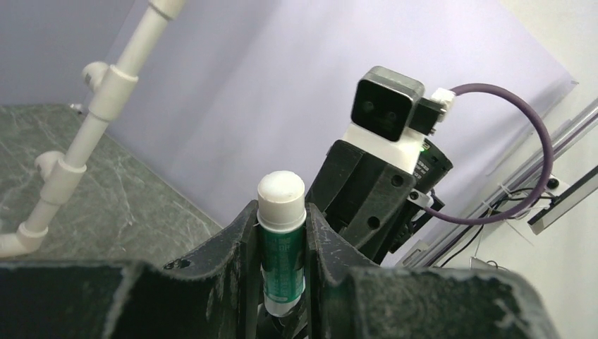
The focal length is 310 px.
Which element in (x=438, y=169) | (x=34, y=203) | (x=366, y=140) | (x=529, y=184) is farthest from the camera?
(x=529, y=184)

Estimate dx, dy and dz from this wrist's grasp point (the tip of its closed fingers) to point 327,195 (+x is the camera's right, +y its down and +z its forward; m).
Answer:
(0.026, -0.001, 0.054)

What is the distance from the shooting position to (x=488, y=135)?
0.784 metres

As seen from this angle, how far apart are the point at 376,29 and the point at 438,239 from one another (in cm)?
55.3

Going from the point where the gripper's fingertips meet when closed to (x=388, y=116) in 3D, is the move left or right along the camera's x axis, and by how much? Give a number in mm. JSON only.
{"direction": "right", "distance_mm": 70}

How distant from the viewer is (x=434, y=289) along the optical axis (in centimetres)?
3.3

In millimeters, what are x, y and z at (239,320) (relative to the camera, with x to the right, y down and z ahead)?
(-17, 43, 87)

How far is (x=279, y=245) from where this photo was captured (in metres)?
0.119

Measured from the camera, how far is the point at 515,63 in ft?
2.413

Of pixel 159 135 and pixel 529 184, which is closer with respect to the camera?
pixel 529 184

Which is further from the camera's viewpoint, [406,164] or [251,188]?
[251,188]

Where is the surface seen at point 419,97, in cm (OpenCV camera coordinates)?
(8.3, -5.1, 20.7)

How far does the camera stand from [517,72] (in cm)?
74.0

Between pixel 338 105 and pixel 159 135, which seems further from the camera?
pixel 159 135

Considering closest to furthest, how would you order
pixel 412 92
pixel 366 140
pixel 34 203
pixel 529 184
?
pixel 412 92, pixel 366 140, pixel 34 203, pixel 529 184

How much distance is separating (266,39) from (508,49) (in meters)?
0.588

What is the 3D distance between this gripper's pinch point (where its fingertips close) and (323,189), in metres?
0.061

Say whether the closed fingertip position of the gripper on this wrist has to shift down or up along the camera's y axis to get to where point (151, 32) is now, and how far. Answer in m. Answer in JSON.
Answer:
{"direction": "up", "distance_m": 0.178}

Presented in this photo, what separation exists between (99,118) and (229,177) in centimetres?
48.9

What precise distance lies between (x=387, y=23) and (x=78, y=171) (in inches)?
27.53

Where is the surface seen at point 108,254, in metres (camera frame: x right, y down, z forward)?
(-0.341, 0.150, 0.544)

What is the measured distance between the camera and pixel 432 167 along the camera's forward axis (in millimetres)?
278

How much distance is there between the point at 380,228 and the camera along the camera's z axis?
0.195 metres

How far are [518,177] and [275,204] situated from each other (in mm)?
804

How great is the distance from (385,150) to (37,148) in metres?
0.731

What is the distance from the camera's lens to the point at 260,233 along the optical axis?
0.389 ft

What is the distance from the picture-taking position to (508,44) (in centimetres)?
72.7
